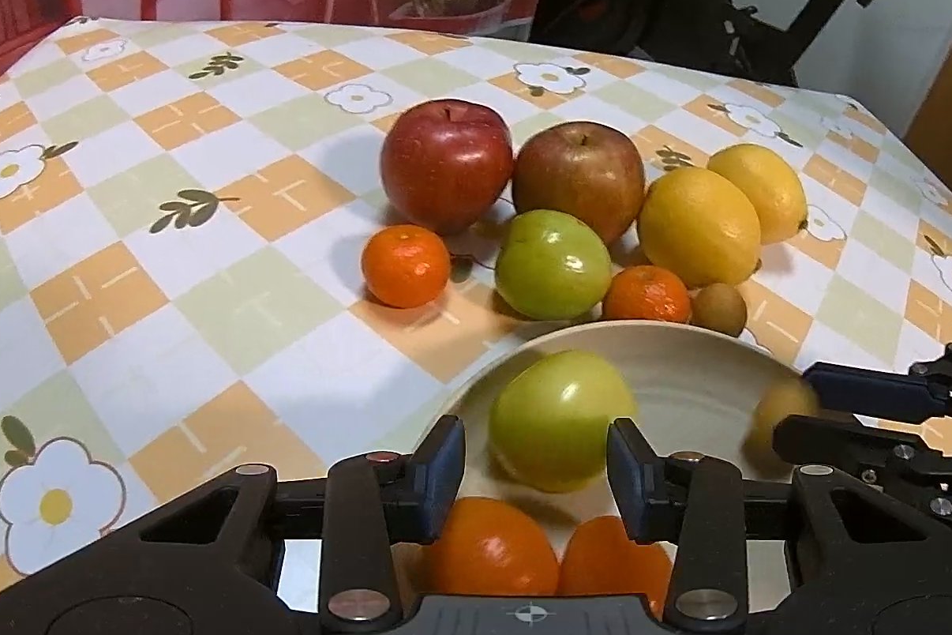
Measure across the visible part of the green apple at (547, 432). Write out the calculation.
True size: about 4.7 cm
Opposite edges: (503, 467), (620, 375)
Size in pixels = sqrt((620 - 503)^2 + (467 - 375)^2) = 149 px
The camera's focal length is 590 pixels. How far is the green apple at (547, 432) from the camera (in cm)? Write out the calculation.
Depth = focal length * true size / size in pixels = 590 * 4.7 / 149 = 18.6 cm
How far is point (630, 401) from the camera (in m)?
0.181
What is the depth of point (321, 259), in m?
0.258
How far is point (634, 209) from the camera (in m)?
0.274
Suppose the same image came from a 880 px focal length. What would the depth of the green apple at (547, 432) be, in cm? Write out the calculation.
Depth = focal length * true size / size in pixels = 880 * 4.7 / 149 = 27.8 cm
